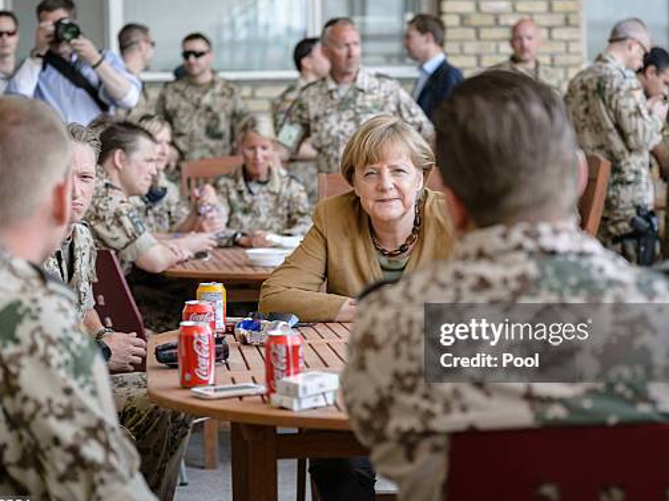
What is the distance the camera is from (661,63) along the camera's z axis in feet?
29.3

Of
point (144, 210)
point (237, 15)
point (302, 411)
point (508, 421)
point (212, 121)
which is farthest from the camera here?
point (237, 15)

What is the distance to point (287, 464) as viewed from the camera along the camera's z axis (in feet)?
16.3

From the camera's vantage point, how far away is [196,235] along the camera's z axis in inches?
216

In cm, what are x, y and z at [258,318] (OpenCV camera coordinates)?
(-19, 17, 341)

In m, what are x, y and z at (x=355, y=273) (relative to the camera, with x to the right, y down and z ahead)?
(0.06, 0.06, 3.68)

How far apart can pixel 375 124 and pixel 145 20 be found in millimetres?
7776

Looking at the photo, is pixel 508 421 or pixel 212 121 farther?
pixel 212 121

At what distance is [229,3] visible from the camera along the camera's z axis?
36.9ft

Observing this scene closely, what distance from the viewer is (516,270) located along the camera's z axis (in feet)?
5.79

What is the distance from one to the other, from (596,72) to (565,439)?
6339 mm

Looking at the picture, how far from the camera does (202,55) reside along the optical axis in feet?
29.2

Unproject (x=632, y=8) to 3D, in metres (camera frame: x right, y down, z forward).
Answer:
(2.55, -2.08, 11.56)

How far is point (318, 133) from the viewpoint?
736 centimetres

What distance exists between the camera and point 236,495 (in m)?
3.30

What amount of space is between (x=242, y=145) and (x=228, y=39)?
4945 millimetres

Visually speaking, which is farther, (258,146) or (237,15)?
(237,15)

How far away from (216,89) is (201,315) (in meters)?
5.99

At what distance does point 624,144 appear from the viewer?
771 cm

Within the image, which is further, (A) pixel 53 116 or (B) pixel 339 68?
(B) pixel 339 68

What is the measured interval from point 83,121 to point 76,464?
17.1 feet

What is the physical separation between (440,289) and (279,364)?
812 mm

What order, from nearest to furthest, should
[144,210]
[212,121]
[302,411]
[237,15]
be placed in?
1. [302,411]
2. [144,210]
3. [212,121]
4. [237,15]
